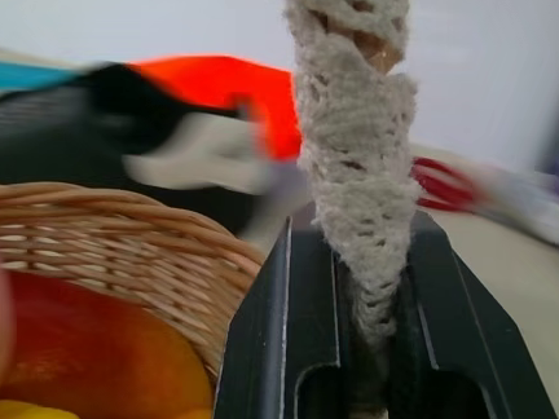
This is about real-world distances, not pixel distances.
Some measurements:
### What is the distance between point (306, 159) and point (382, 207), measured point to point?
0.5 inches

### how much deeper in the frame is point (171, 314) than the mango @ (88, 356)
1.4 inches

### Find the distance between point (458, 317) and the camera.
2.4 inches

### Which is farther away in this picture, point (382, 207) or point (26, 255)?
point (26, 255)

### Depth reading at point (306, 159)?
2.7 inches

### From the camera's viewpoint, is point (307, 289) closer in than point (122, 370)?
yes

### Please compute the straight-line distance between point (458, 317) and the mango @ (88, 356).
6.5 inches

